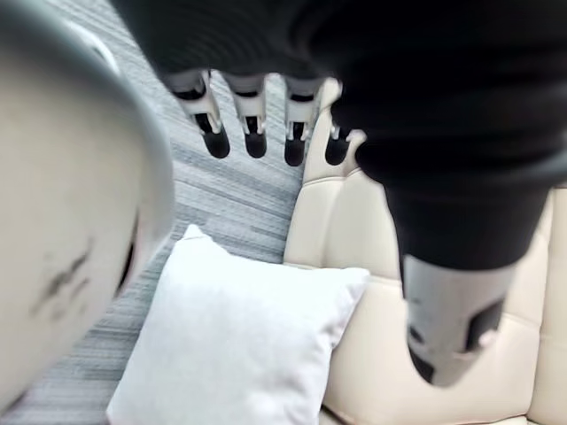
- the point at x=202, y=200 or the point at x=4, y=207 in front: The point at x=4, y=207.
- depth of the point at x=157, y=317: 45 centimeters.
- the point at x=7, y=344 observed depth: 11 centimeters.
